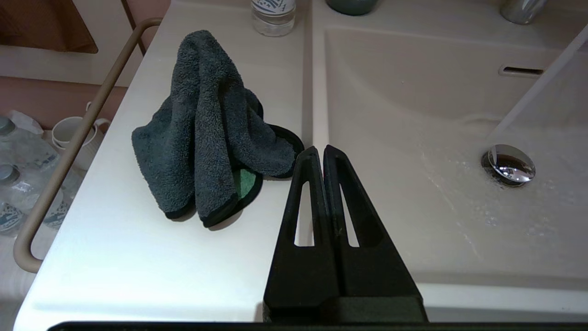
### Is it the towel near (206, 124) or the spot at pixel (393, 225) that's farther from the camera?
The spot at pixel (393, 225).

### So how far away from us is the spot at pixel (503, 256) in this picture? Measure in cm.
32.0 centimetres.

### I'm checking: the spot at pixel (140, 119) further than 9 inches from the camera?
Yep.

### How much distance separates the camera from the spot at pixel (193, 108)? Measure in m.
0.228 metres.

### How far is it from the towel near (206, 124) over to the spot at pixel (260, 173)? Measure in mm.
80 millimetres.

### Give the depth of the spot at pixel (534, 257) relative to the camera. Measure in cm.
32.3 centimetres.

